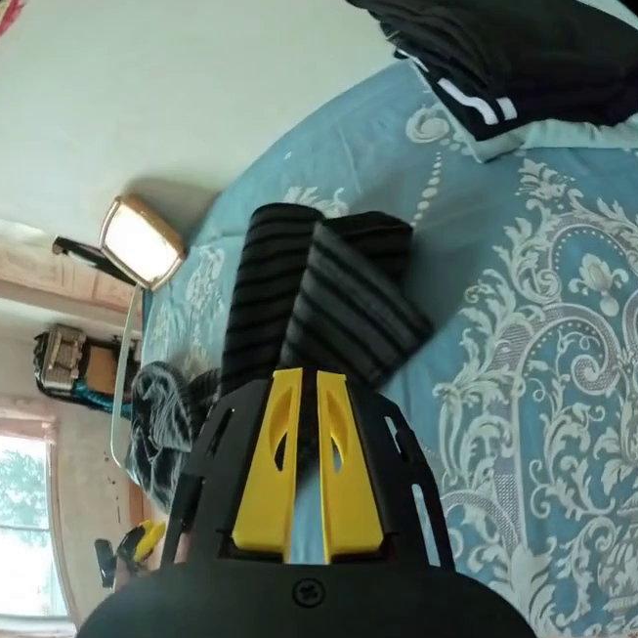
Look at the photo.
For my depth test, please say which of the surface at (278,182) and the surface at (391,381) is the farther object. Return JSON.
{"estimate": "surface at (278,182)"}
Say which is nearer to the lens: the surface at (351,136) or the surface at (198,298). Return JSON.
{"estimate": "surface at (351,136)"}
camera to the surface at (311,626) distance pls
Answer in mm. A rough figure will do. Return JSON.
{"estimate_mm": 27}
How far is the surface at (326,364) from where the picture was taken in mm? A rough figure will do. Return JSON.
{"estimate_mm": 264}
Depth of the surface at (404,235) from the viewer in mm? A rough figure will do. Return JSON.
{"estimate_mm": 277}
